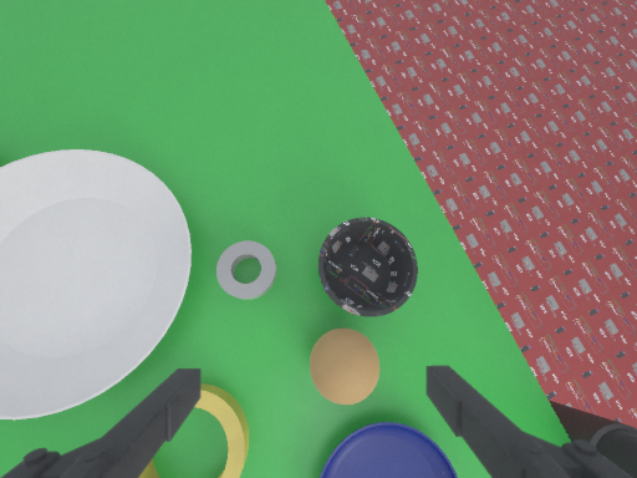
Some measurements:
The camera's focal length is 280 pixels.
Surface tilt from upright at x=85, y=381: 58°
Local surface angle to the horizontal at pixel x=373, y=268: 0°
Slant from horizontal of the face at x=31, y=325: 0°
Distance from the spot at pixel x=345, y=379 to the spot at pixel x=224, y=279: 15.5 cm
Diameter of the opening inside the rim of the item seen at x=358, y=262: 9.2 cm
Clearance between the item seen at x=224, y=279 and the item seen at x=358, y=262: 4.7 cm
